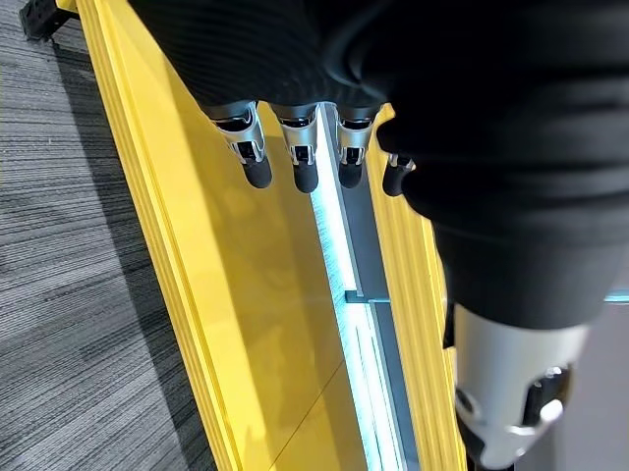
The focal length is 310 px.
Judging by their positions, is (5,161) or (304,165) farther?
(5,161)

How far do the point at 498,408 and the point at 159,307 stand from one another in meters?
0.665

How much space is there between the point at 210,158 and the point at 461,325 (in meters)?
0.551

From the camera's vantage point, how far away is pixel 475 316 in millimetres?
62

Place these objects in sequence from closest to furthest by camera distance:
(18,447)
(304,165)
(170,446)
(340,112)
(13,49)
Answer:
(340,112) → (304,165) → (18,447) → (13,49) → (170,446)

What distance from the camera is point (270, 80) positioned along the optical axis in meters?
0.082

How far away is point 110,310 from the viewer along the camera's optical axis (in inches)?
21.43

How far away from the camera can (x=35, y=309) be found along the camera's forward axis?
1.505 ft

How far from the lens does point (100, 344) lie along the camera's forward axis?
1.724 feet

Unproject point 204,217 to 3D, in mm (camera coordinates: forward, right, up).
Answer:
(510, -194, 60)

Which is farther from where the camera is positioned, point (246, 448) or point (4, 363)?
point (246, 448)

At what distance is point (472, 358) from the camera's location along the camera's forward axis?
66 millimetres

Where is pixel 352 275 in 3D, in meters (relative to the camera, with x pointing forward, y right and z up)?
(1.242, 0.126, -0.090)

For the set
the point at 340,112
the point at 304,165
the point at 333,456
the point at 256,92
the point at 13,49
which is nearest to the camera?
the point at 256,92

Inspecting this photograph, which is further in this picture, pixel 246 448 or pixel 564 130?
pixel 246 448

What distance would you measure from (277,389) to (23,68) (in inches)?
27.12

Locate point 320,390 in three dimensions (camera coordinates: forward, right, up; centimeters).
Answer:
(74.3, -0.1, -33.2)

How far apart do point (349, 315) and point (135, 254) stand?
0.870m

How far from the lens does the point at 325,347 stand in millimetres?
782

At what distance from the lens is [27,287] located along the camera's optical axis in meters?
0.453

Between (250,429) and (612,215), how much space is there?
61.5 centimetres

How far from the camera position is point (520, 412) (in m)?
0.064
